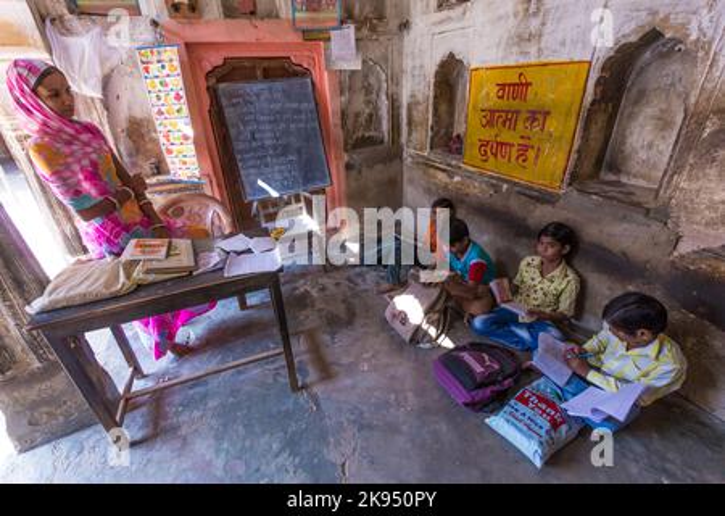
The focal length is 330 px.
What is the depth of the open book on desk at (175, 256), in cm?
189.4
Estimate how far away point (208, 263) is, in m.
2.013
